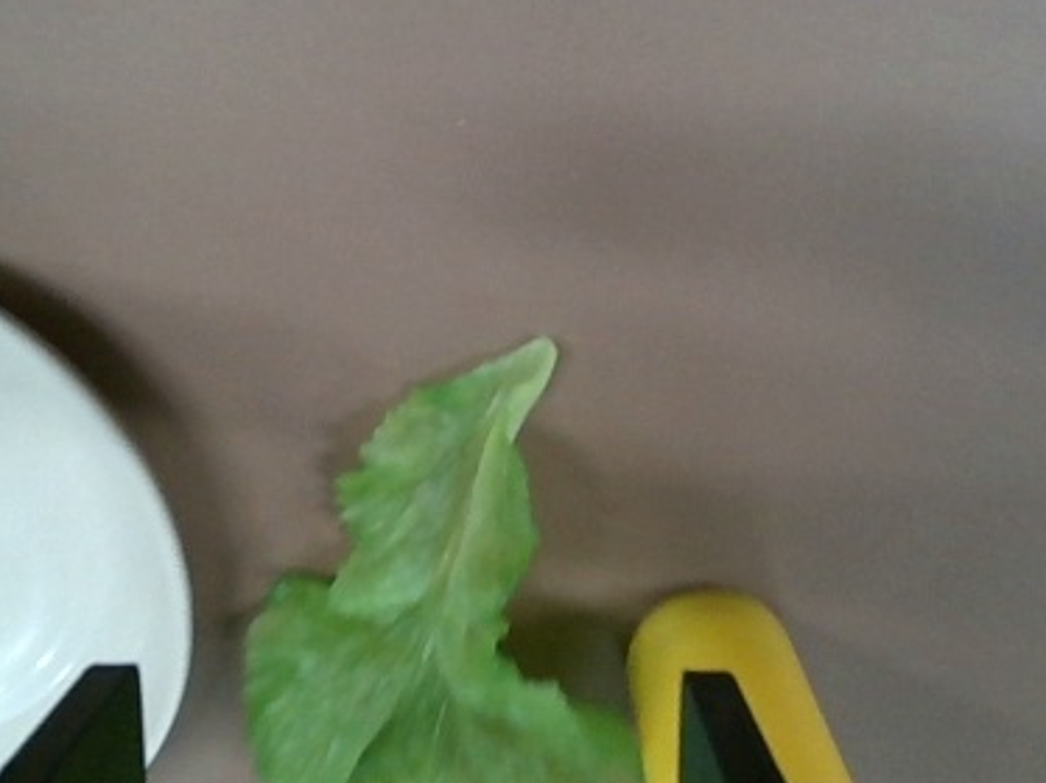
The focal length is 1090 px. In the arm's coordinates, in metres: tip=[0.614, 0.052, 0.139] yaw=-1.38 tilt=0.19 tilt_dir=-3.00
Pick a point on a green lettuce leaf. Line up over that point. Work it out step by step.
Green lettuce leaf: at (392, 717)
Spot straight below the gripper: (449, 392)
Error right in the image ≈ -0.018 m
Error up in the image ≈ -0.096 m
Image right, in the arm's axes = (cos(yaw), sin(yaw)) = (cos(-1.38), sin(-1.38)) = (0.190, -0.982)
Image up, in the arm's axes = (-sin(yaw), cos(yaw)) = (0.982, 0.190)
Move = error right * image right + error up * image up = -0.018 * (0.190, -0.982) + (-0.096) * (0.982, 0.190) = (-0.098, -0.001) m
Goal = tip + move = (0.614, 0.052) + (-0.098, -0.001) = (0.516, 0.051) m
Length of the move = sqrt((-0.098)^2 + (-0.001)^2) = 0.098 m
Already lined up (within 0.02 m)? 0.098 >= 0.02, so no
